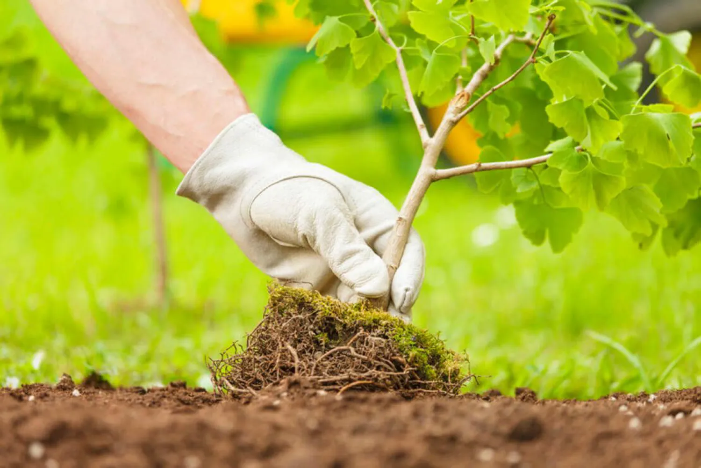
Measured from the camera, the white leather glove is 95cm away.
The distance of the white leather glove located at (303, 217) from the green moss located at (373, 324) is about 10cm.
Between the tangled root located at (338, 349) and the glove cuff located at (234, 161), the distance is 19cm.
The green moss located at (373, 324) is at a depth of 92cm.
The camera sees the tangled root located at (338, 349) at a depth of 91cm.
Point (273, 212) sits 96cm from the camera.
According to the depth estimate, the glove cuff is 99cm from the camera.
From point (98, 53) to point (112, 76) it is 2cm.
